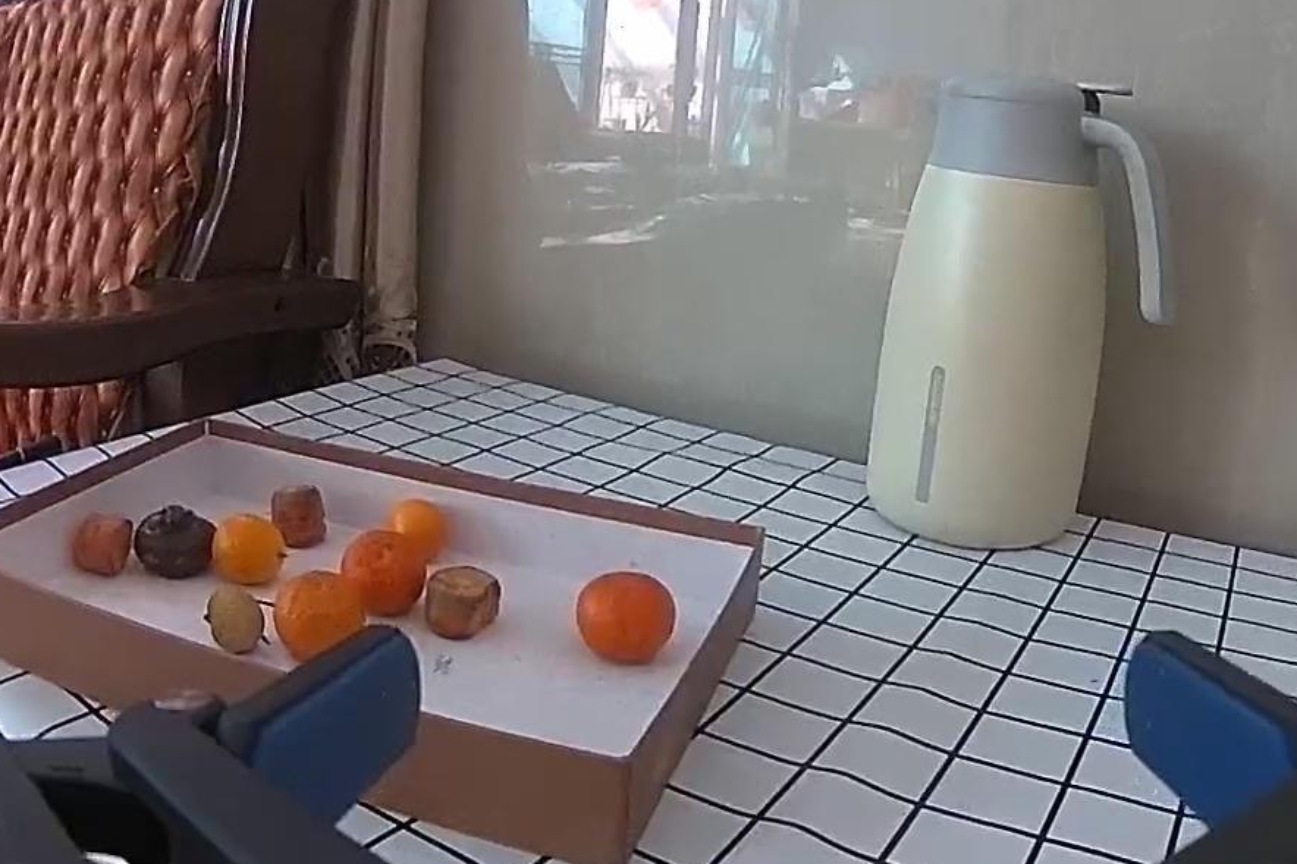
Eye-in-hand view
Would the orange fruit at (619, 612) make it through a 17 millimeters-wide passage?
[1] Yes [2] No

[2] No

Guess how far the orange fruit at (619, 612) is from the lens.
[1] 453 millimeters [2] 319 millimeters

[1] 453 millimeters

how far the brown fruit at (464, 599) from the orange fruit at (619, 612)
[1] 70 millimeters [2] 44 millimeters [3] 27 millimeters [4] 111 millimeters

[1] 70 millimeters

